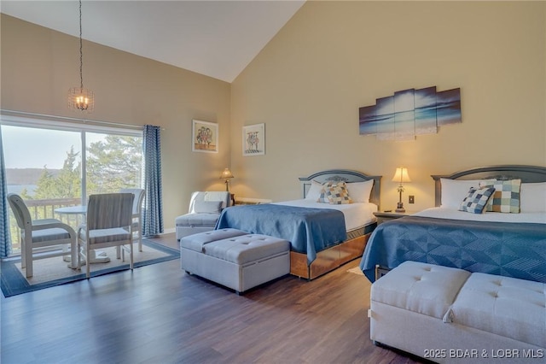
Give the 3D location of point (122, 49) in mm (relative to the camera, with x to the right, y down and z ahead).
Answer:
(-2652, -2336, 5270)

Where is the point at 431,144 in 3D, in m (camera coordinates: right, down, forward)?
(2.30, -0.54, 4.35)

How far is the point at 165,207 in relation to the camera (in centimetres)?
598

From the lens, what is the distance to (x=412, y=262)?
2.47 metres

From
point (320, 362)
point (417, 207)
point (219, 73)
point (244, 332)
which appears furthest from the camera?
point (219, 73)

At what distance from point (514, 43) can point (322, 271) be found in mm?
3677

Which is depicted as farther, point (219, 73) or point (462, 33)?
point (219, 73)

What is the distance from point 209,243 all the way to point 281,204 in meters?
1.62

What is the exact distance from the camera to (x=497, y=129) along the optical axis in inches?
151

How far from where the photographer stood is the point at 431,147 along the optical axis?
435 centimetres

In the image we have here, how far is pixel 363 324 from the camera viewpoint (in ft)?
7.79

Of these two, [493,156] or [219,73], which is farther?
[219,73]

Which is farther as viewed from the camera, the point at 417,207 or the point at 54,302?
the point at 417,207

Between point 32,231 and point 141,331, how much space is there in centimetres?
224

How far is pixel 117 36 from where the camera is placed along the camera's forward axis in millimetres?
4980

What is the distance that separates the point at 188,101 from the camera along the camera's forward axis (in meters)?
6.29

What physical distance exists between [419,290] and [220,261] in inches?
75.0

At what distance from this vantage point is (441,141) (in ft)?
14.0

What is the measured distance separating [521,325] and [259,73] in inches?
237

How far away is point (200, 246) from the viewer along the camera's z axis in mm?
3330

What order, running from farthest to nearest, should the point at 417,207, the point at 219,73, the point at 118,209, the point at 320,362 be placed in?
the point at 219,73 > the point at 417,207 > the point at 118,209 > the point at 320,362

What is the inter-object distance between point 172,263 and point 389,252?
281 centimetres

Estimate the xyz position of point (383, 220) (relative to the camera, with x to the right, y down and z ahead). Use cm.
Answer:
(159, 56, 431)
